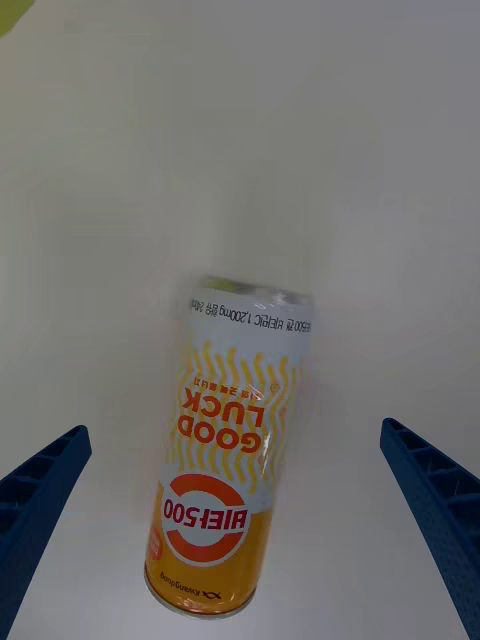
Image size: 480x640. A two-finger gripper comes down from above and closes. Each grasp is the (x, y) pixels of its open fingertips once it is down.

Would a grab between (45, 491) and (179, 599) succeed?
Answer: No

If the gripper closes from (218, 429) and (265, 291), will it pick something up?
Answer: No

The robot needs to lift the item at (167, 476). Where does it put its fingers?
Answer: [[149, 418], [307, 449]]

